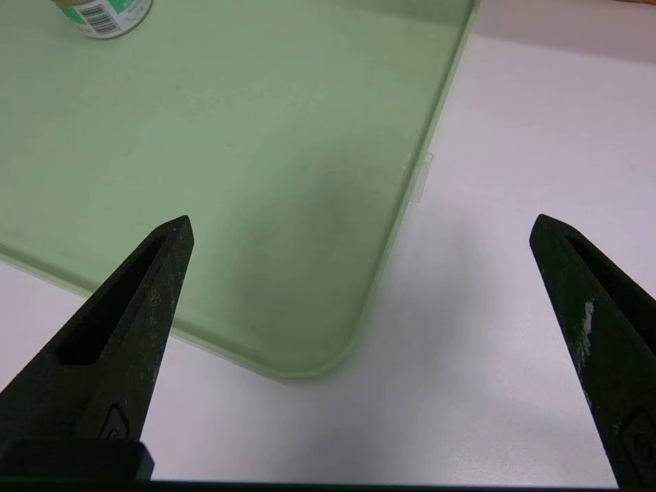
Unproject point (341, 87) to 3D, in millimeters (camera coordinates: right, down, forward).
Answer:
(8, -95, 267)

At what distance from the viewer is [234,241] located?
247mm

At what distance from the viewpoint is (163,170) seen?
26.9 centimetres

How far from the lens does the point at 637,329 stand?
8.3cm

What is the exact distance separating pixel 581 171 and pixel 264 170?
171 mm

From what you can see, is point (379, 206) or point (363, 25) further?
point (363, 25)

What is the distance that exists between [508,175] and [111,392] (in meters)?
0.220

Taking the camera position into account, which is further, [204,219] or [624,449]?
[204,219]

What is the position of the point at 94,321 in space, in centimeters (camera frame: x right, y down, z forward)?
(-4.3, 1.4, 8.0)

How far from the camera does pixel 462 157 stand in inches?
9.60

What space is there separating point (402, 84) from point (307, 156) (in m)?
0.071

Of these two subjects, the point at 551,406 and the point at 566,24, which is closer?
the point at 551,406

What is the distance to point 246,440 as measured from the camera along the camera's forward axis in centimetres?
21.5

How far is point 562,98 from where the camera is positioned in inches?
9.67

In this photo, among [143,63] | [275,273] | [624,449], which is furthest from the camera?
[143,63]

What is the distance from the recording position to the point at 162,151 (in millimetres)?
273

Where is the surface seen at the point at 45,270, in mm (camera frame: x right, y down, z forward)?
(-168, 15, 260)

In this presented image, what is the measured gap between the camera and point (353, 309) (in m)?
0.225

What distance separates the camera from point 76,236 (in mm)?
264

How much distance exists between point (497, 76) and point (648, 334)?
0.213 meters

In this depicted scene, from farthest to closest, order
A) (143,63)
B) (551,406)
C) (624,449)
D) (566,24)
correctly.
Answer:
(143,63) → (566,24) → (551,406) → (624,449)

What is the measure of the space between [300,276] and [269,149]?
3.16 inches

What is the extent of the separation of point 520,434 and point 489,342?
0.138 ft
